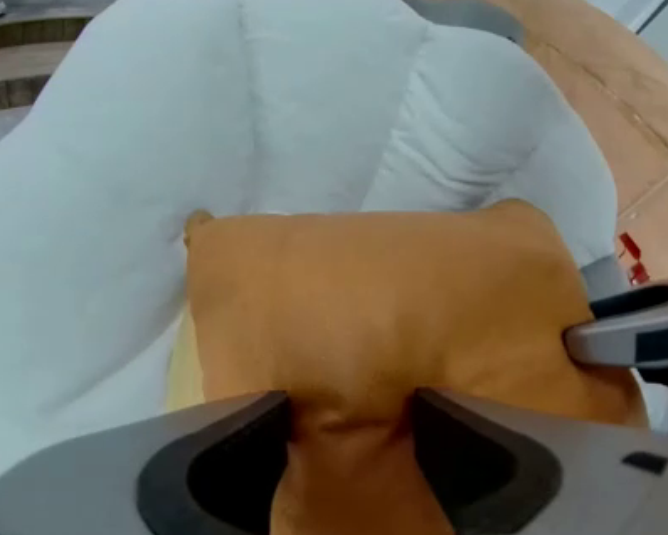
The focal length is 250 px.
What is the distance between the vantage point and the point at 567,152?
0.886 feet

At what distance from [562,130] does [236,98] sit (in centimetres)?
43.9

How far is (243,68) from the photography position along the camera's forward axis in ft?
0.662

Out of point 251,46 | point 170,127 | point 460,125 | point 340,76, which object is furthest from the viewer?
point 460,125

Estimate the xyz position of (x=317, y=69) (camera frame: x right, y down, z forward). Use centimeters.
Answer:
(-2.0, -21.3, 23.1)

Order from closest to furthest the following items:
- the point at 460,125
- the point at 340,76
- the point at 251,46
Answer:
the point at 251,46
the point at 340,76
the point at 460,125

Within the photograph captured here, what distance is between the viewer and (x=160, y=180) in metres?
0.177

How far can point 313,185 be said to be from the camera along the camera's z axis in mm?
300

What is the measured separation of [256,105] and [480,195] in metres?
0.305

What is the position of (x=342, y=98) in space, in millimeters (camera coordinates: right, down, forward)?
(8, -192, 255)

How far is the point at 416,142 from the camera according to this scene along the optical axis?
11.56 inches

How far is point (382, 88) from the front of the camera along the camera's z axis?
26.4 cm

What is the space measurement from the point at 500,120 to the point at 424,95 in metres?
0.108

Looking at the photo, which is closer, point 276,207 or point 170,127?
point 170,127

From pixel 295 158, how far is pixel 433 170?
0.174 m

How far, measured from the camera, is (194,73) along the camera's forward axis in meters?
0.170

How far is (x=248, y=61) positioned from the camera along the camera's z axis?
203 millimetres

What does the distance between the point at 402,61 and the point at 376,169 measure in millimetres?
144

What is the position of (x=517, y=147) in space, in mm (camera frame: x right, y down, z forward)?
(252, -166, 281)

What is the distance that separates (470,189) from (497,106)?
4.71 inches

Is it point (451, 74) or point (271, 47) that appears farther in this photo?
point (451, 74)

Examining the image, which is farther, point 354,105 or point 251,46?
point 354,105

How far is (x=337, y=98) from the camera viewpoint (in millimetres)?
253
